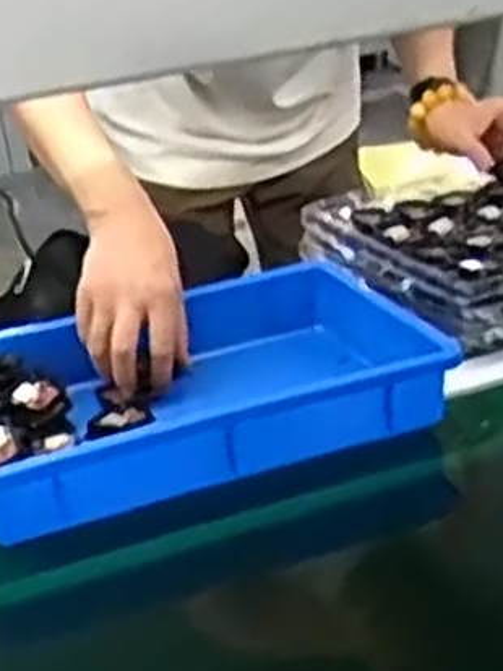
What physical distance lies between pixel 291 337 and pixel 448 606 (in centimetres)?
57.1

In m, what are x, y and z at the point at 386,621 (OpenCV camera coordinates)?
(0.178, 0.375, 1.444)

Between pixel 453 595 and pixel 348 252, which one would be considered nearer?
pixel 348 252

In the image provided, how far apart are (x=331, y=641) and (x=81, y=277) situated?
729mm

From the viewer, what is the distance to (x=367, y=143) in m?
2.089

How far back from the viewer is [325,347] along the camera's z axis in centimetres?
98.7

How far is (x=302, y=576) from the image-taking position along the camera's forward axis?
1.402 m

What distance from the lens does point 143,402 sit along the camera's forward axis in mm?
910

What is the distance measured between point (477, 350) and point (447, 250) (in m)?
0.098

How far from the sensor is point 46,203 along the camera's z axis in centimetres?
113.8

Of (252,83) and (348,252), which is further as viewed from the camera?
(252,83)

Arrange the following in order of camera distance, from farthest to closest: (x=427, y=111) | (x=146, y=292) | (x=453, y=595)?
1. (x=453, y=595)
2. (x=427, y=111)
3. (x=146, y=292)

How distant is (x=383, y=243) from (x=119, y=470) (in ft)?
1.284

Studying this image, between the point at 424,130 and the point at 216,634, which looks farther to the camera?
the point at 216,634

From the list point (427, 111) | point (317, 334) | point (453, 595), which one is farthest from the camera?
point (453, 595)

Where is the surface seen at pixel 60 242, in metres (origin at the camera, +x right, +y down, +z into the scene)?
(-0.170, -0.082, 1.018)

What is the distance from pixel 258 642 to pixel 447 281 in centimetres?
68.1

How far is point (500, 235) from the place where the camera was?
1004 mm

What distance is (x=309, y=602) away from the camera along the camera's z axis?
4.664ft

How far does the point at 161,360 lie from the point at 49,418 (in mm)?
102

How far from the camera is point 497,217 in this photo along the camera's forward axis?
1.050 m

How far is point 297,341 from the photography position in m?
1.027

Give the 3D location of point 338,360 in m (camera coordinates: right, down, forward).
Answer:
(0.073, 0.021, 0.946)
